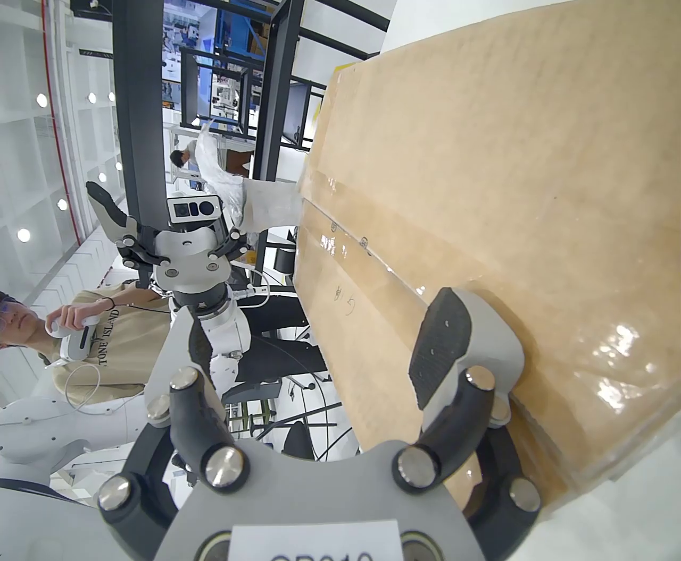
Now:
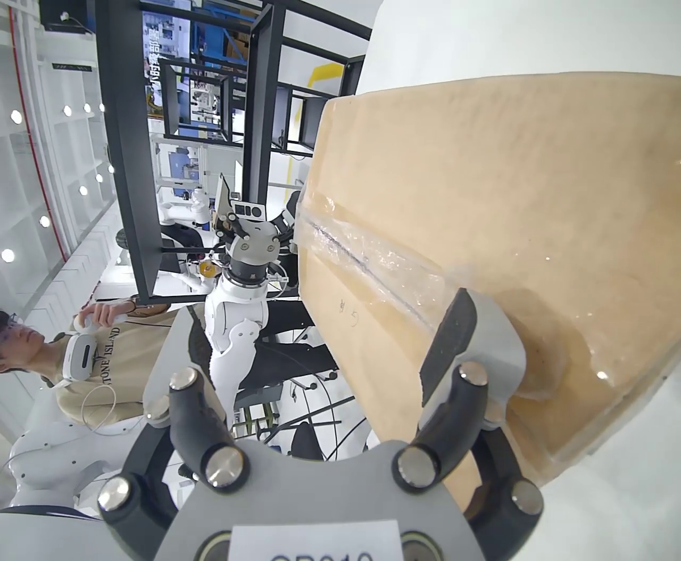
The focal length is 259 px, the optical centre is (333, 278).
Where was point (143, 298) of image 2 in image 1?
[143, 283]
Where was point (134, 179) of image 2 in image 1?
[143, 162]
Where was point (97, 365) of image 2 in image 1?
[95, 346]
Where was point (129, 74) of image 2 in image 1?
[145, 57]
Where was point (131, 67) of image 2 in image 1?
[148, 51]
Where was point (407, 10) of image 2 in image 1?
out of view
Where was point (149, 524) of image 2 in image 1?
on the gripper
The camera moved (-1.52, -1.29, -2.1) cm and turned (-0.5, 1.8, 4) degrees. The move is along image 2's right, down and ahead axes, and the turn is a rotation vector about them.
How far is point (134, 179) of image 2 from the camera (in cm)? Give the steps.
In image 1: (143, 162)
Lens distortion: too large to triangulate
Depth: about 62.7 cm
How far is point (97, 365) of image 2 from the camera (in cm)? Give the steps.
In image 1: (95, 346)
Lens distortion: too large to triangulate
Depth: about 79.1 cm
